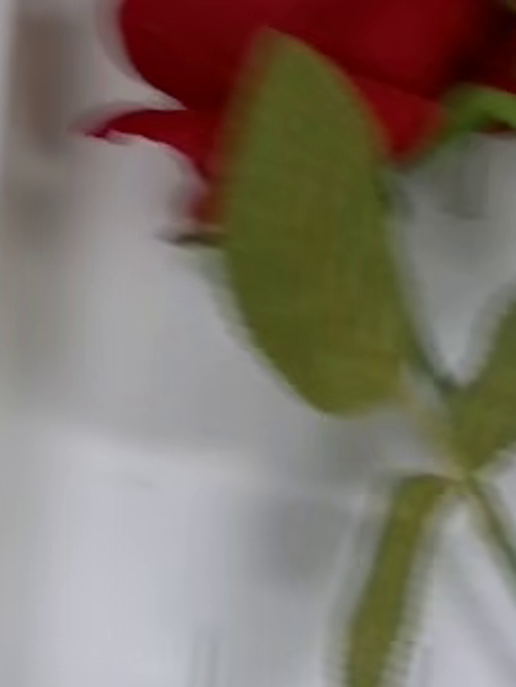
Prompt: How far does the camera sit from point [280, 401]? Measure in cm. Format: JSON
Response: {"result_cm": 21.3}

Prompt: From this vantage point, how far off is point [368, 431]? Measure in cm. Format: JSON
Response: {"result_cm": 21.3}

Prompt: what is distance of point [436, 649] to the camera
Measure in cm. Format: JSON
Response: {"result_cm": 21.6}

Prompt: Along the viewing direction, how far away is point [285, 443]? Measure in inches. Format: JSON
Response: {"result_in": 8.4}

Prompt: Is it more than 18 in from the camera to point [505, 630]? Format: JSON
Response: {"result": false}

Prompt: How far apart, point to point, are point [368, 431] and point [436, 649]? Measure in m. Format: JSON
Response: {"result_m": 0.056}

